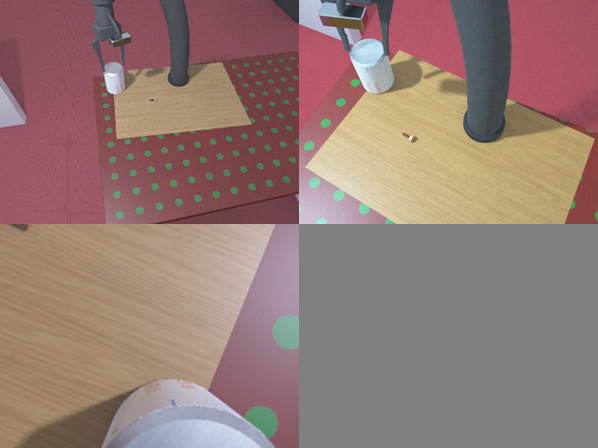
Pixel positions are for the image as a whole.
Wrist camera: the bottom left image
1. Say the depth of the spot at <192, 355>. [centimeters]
The spot at <192, 355> lies at roughly 24.8 cm from the camera.
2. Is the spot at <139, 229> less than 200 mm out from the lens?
No.
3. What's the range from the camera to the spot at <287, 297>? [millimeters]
In camera coordinates, the spot at <287, 297> has a depth of 251 mm.
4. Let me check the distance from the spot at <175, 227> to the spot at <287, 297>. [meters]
The spot at <175, 227> and the spot at <287, 297> sit about 0.082 m from each other.
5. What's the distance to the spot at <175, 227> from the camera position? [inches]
Looking through the camera, the spot at <175, 227> is about 9.8 in away.
